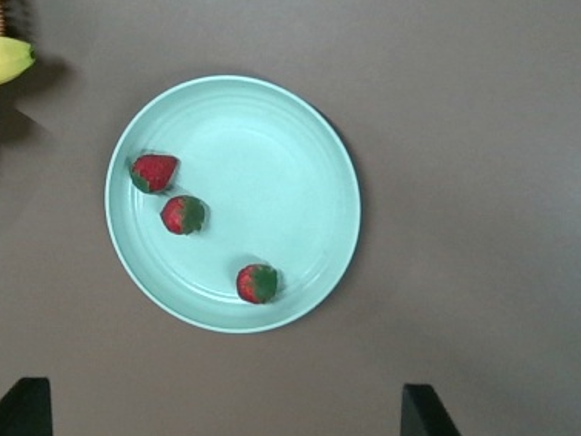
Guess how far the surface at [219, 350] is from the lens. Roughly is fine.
~0.51 m
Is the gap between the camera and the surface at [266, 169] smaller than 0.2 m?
no
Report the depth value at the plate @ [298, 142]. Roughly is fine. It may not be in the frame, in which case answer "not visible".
~0.45 m
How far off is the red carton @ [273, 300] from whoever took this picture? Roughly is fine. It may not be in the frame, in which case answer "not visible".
not visible
